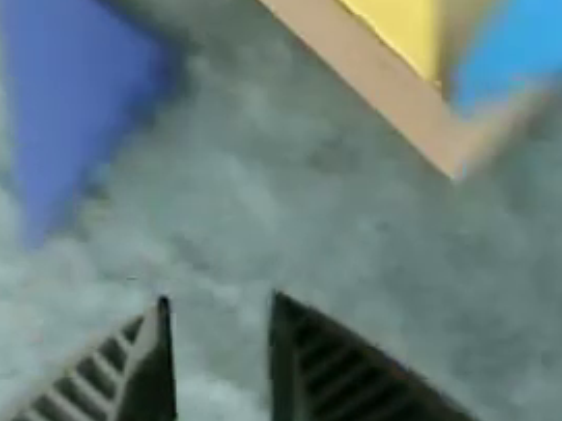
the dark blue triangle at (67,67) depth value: 17 centimetres
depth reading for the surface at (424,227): 17 centimetres
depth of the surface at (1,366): 19 centimetres
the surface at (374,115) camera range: 17 centimetres
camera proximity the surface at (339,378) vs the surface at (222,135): The surface at (339,378)
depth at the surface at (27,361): 19 centimetres
